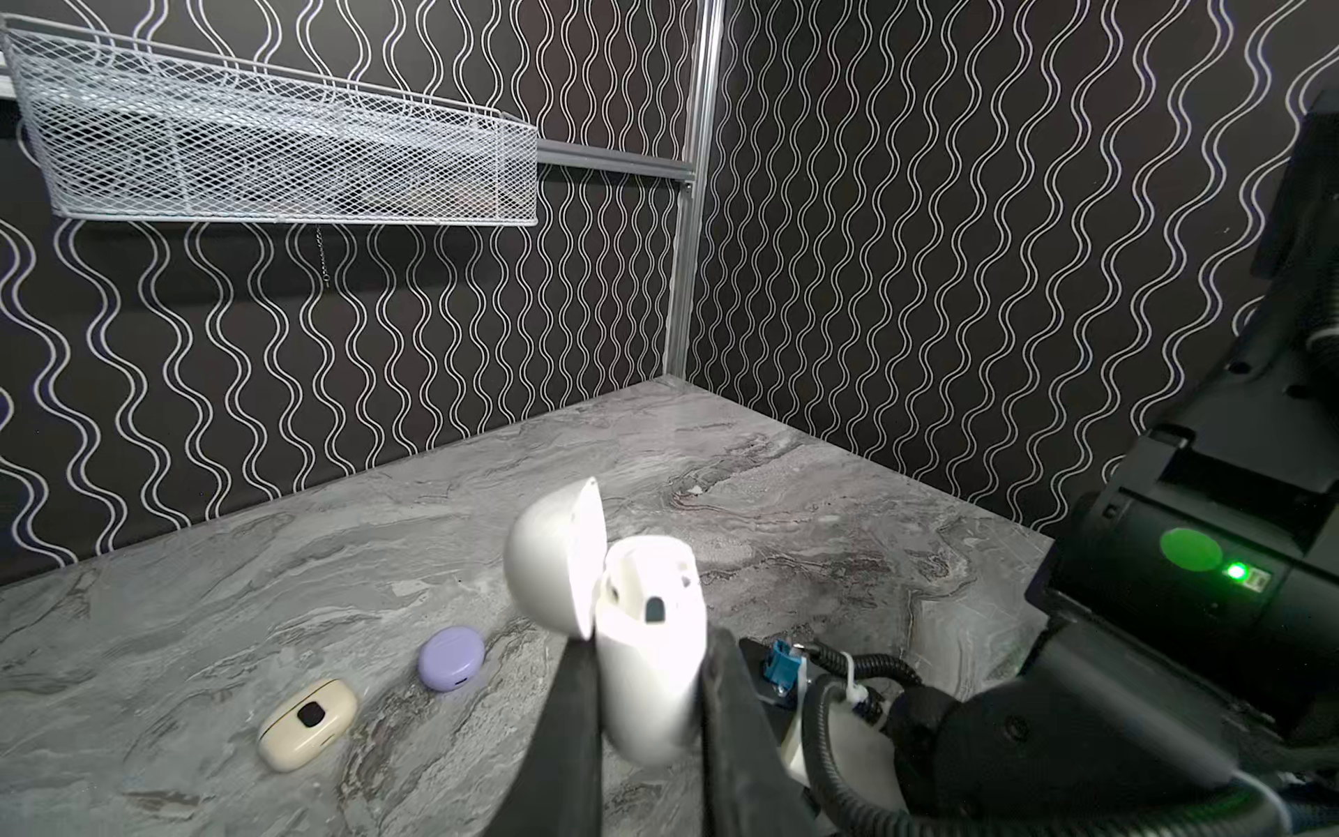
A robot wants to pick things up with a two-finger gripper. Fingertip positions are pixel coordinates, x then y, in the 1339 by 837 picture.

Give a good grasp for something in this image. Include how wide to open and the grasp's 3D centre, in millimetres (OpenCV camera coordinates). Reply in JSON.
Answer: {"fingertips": [[285, 694], [333, 779]], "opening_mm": 85, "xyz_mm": [-247, 226, 329]}

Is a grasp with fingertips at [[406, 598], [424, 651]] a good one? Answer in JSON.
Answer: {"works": false, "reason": "finger_hits_object"}

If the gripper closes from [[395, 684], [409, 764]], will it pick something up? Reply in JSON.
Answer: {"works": false, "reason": "misses"}

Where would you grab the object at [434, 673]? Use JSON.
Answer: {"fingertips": [[406, 678], [497, 649]]}

